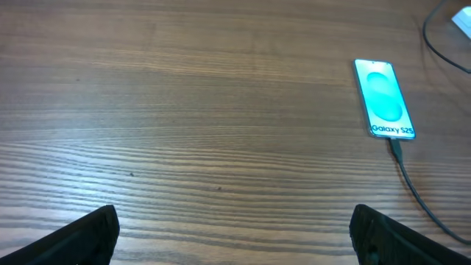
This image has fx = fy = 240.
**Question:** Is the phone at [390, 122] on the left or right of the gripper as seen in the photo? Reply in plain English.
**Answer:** With the gripper as reference, the phone at [390, 122] sits to the right.

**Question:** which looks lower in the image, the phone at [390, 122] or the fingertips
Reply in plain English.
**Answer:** The fingertips are lower in the image.

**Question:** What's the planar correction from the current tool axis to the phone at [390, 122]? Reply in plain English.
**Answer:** To line the gripper up with the phone at [390, 122] in its own frame, it should move 0.231 m right and 0.070 m down.

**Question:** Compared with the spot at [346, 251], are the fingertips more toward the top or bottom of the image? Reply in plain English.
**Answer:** The fingertips are closer to the top edge than the spot at [346, 251].

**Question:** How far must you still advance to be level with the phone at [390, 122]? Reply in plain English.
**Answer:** Projected onto the approach axis, the distance from the fingertips to the phone at [390, 122] comes to 0.256 m.

